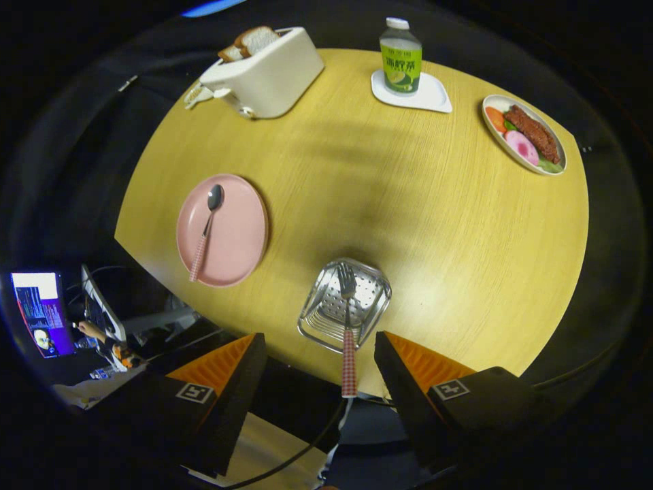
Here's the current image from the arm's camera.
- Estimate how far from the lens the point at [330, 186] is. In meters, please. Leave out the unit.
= 0.320
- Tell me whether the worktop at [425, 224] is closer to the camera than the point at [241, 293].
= yes
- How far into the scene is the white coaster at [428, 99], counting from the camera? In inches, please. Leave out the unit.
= 10.9
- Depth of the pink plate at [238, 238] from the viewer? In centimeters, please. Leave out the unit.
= 35.0
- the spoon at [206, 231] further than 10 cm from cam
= yes
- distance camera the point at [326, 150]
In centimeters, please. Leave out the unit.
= 32.7
